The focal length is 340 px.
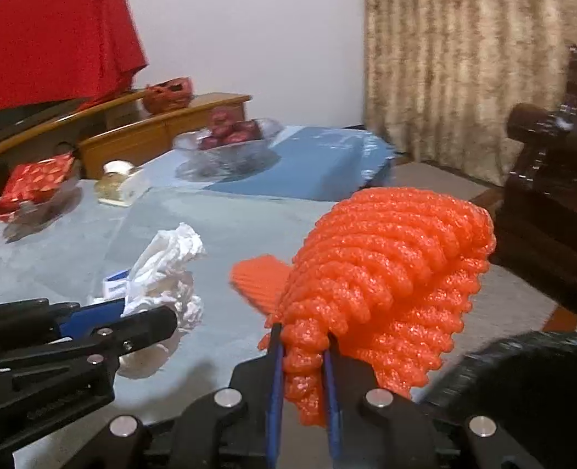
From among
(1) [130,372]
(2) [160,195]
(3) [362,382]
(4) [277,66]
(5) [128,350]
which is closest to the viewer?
(3) [362,382]

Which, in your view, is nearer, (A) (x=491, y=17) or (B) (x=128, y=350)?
(B) (x=128, y=350)

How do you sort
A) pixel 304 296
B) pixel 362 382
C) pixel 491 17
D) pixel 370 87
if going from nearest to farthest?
pixel 362 382, pixel 304 296, pixel 491 17, pixel 370 87

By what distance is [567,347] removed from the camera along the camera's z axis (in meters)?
0.23

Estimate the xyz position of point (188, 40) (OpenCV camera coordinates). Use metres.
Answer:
(-0.558, -1.071, 1.579)

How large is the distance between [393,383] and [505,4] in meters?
2.14

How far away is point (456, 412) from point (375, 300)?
19.0cm

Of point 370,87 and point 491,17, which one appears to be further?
point 370,87

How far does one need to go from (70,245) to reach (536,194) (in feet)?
4.33

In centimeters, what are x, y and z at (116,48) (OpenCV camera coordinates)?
(-72.0, -78.1, 110.8)

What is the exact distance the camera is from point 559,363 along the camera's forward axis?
0.23 m

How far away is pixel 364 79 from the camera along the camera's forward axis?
2.37 metres

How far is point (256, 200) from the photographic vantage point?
557 millimetres

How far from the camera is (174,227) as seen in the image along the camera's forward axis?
55.1cm

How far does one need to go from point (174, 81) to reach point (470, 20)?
170.9 centimetres

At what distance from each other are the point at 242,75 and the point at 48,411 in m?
2.06

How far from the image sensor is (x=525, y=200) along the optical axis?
0.96 metres

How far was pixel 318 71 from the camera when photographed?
2.12 m

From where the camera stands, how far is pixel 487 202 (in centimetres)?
161.3

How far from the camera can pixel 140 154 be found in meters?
1.32

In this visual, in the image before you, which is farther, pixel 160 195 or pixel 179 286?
pixel 160 195

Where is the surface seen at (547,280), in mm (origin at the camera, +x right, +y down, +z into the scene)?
(993, 166, 1005)
